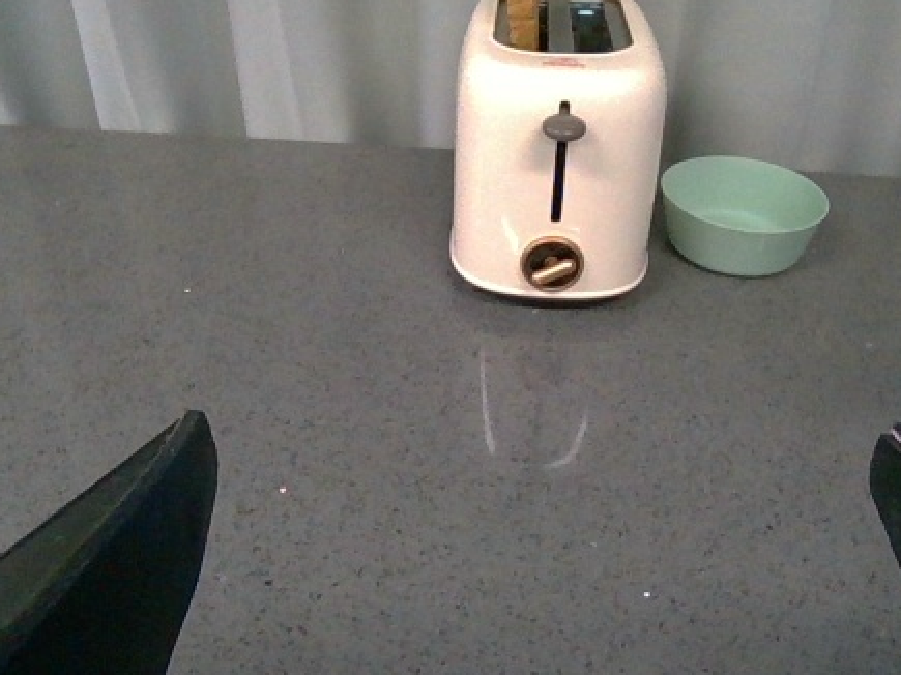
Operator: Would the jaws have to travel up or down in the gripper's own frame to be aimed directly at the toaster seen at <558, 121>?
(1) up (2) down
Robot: (2)
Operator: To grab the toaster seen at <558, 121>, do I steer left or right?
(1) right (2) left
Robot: (1)
